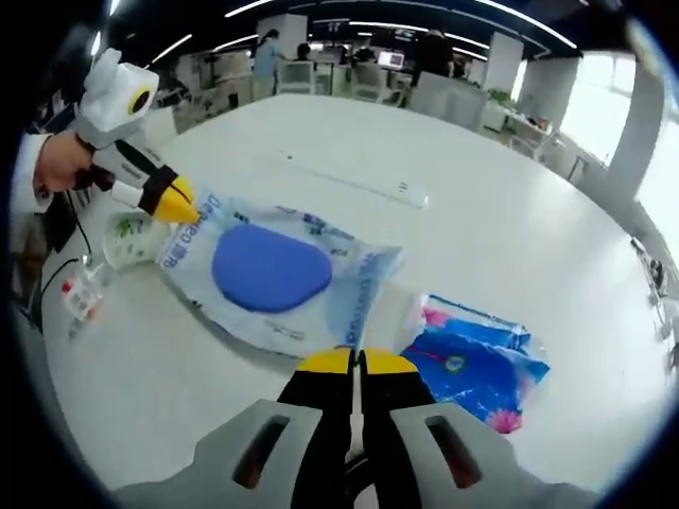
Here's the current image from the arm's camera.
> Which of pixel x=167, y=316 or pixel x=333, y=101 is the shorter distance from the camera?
Pixel x=167, y=316, by the look of it.
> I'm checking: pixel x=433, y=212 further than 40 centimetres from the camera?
Nope
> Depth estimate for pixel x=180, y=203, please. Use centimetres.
Roughly 15.7 centimetres.
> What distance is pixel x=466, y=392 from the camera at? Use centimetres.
It's 12.7 centimetres away.
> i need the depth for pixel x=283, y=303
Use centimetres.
Depth: 15.6 centimetres.
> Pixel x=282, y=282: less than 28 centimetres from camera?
Yep
